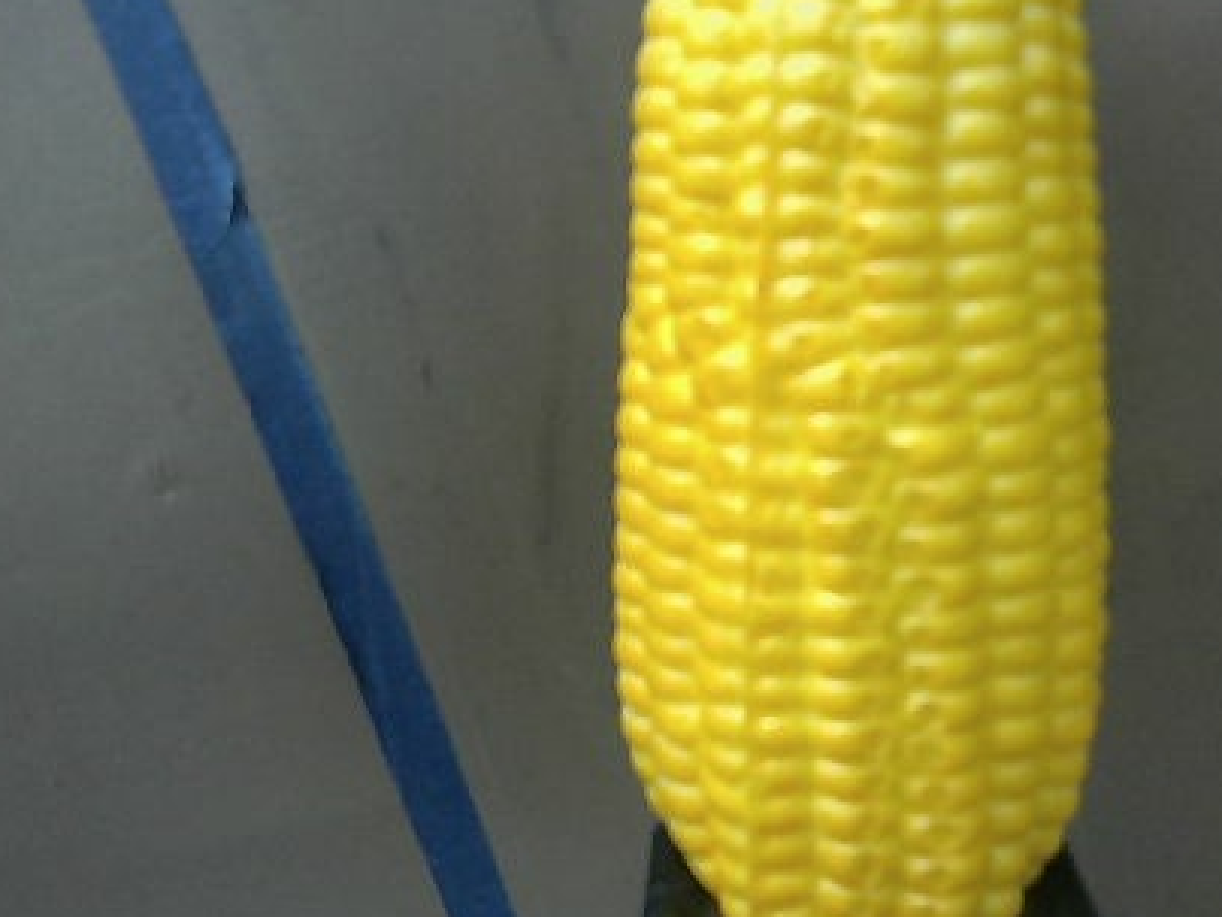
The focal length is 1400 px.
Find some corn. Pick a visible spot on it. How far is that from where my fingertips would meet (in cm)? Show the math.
Where the fingertips would meet: pixel (851, 907), depth ≈ 16.0 cm
Corn: pixel (860, 461), depth ≈ 12.5 cm
Ahead = object depth - fingertip depth = 12.5 - 16.0 = -3.5 cm
Right of the fingertips ≈ -0.2 cm
Down from the fingertips ≈ -5.3 cm
Distance = sqrt(ahead^2 + right^2 + down^2) = sqrt((-3.5)^2 + (-0.2)^2 + (-5.3)^2) = 6.4 cm
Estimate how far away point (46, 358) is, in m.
0.185
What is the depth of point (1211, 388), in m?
0.176
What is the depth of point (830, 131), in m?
0.120
